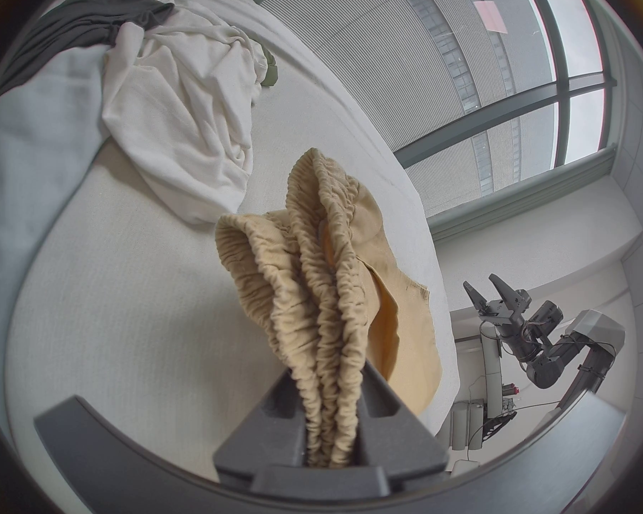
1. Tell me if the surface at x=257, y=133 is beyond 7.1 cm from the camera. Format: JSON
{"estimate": true}
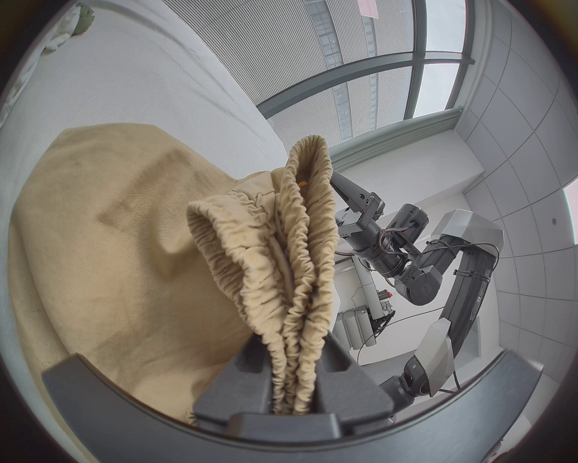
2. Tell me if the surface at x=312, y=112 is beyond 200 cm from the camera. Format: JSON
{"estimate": false}
